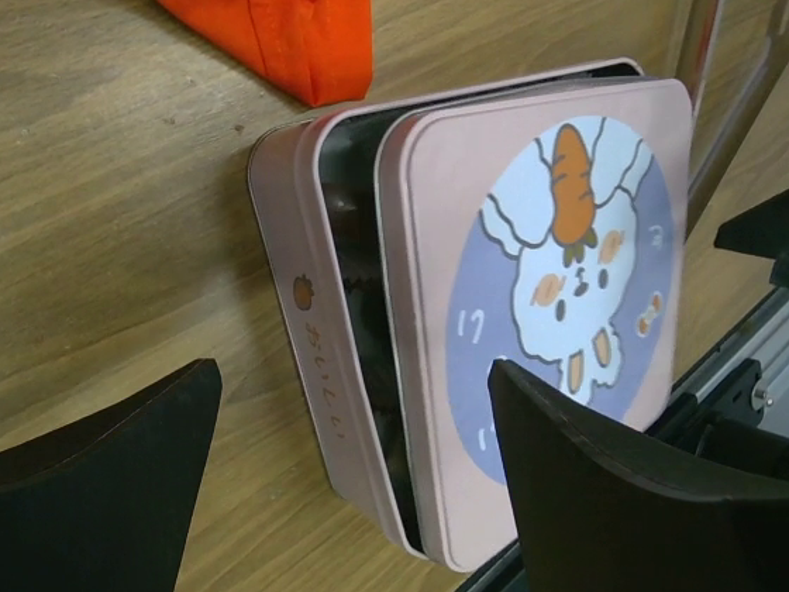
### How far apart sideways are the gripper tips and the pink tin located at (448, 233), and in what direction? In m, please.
0.031 metres right, roughly.

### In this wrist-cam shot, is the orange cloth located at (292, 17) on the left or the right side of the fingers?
That's left.

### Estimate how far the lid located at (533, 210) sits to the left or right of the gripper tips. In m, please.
Around 0.067 metres right.

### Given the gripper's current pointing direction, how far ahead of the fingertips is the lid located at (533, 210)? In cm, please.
Roughly 8.1 centimetres.

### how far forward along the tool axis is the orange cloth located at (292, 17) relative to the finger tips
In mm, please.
The orange cloth located at (292, 17): 132 millimetres.

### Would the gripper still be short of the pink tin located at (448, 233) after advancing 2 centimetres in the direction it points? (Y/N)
Y

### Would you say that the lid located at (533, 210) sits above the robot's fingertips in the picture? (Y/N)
Y.

